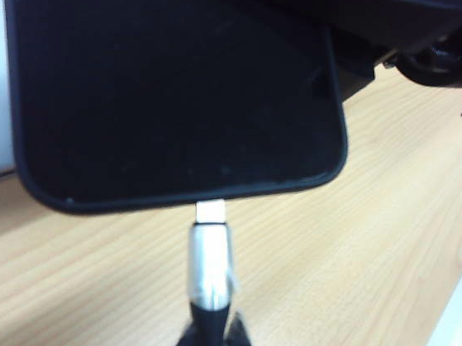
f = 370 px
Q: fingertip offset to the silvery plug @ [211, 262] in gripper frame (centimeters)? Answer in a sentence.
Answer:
Travel 0.0 cm left, 2.1 cm up and 0.0 cm back.
